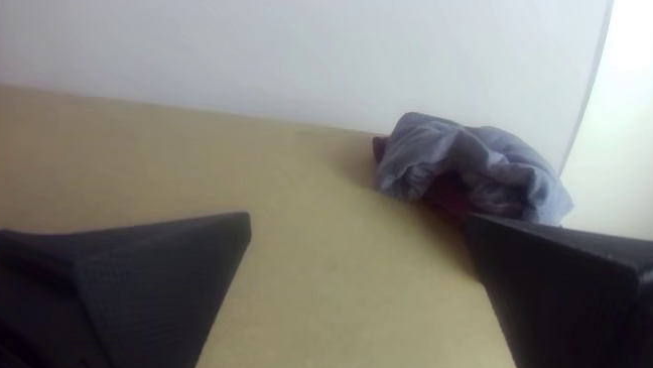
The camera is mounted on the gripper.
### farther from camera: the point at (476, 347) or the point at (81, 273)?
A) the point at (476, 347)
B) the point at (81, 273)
A

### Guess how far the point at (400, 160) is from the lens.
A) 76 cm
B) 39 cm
B

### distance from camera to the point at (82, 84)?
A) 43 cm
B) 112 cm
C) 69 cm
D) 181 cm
C

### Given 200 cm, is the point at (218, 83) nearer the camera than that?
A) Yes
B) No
A

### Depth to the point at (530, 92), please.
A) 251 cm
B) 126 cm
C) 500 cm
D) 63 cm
D

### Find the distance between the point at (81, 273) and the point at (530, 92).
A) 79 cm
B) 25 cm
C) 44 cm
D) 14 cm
A

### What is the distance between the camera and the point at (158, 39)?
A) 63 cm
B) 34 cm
A

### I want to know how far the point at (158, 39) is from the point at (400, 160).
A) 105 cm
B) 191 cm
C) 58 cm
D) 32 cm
C

